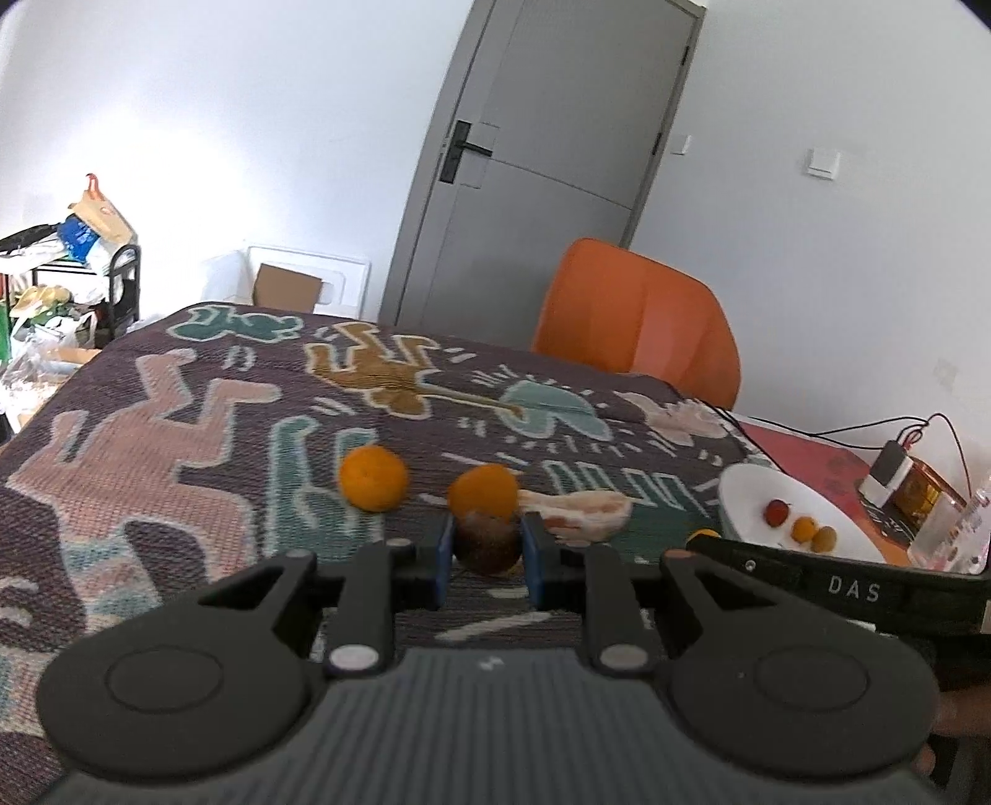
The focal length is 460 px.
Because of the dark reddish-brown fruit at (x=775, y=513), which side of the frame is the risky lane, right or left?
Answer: Right.
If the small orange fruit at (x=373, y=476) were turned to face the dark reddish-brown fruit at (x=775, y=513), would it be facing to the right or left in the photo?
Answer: Right.
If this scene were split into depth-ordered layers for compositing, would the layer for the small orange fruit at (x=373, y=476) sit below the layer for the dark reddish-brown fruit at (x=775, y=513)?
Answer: No.
